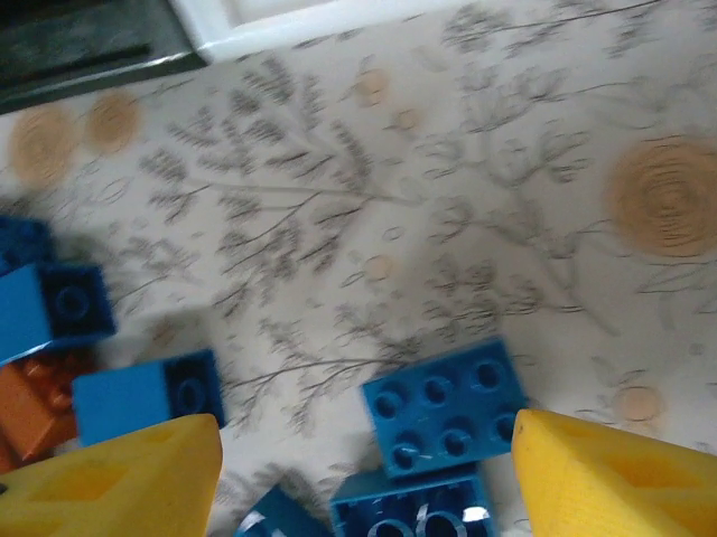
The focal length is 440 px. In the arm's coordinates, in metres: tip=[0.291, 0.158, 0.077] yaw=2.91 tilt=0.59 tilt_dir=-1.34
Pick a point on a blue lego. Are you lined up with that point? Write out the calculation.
Blue lego: at (445, 410)
Spot straight below the gripper: (405, 395)
Offset right in the picture ≈ 0.012 m
Offset up in the picture ≈ -0.004 m
Picture right, in the arm's axes = (cos(yaw), sin(yaw)) = (cos(2.91), sin(2.91)) = (-0.973, 0.230)
Picture up, in the arm's axes = (-sin(yaw), cos(yaw)) = (-0.230, -0.973)
Move = offset right × picture right + offset up × picture up = 0.012 × (-0.973, 0.230) + (-0.004) × (-0.230, -0.973) = (-0.011, 0.007) m
Goal = tip + move = (0.291, 0.158) + (-0.011, 0.007) = (0.280, 0.165) m
Distance to move = √((-0.011)² + 0.007²) = 0.013 m
Lined up (within 0.02 m)? 0.013 < 0.02, so yes
